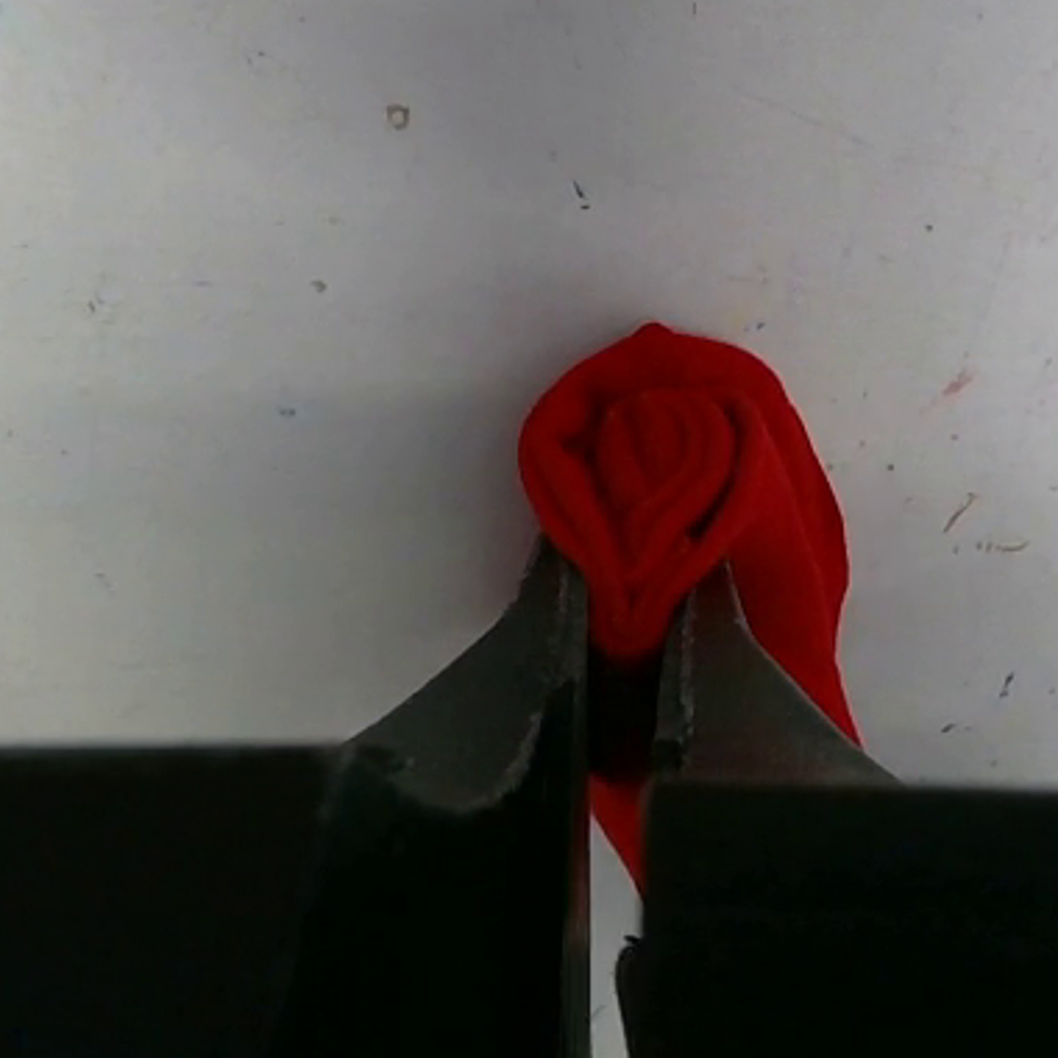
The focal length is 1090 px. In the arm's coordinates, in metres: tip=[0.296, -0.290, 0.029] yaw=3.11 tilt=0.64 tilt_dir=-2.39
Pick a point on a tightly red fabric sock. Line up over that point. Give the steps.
Tightly red fabric sock: pixel (669, 455)
Where the gripper would land: (591, 498)
Error right in the picture ≈ 0.003 m
Error up in the picture ≈ 0.015 m
Picture right, in the arm's axes = (cos(yaw), sin(yaw)) = (cos(3.11), sin(3.11)) = (-1.000, 0.032)
Picture up, in the arm's axes = (-sin(yaw), cos(yaw)) = (-0.032, -1.000)
Move = error right × picture right + error up × picture up = 0.003 × (-1.000, 0.032) + 0.015 × (-0.032, -1.000) = (-0.003, -0.015) m
New position = tip + move = (0.296, -0.290) + (-0.003, -0.015) = (0.293, -0.305) m
Length of the move = √((-0.003)² + (-0.015)²) = 0.015 m
Lined up before moving (within 0.02 m)? 0.015 < 0.02, so yes
